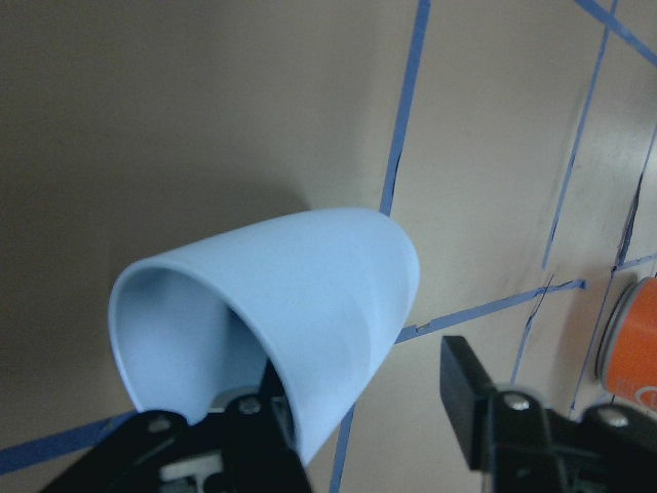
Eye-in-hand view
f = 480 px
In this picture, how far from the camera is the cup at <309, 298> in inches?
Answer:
Approx. 5.4in
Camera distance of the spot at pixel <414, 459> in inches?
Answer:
Approx. 14.7in
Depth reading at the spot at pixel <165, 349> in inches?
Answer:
Approx. 6.5in
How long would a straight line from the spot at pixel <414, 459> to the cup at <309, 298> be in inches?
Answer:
Approx. 11.4in
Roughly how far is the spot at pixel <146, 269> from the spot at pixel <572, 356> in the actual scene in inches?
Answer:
Approx. 23.0in
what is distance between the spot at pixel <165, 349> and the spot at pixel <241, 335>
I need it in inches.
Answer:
Approx. 1.3in
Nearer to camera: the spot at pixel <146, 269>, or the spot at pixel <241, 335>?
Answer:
The spot at pixel <146, 269>
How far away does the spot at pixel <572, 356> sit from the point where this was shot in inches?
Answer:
Approx. 23.3in
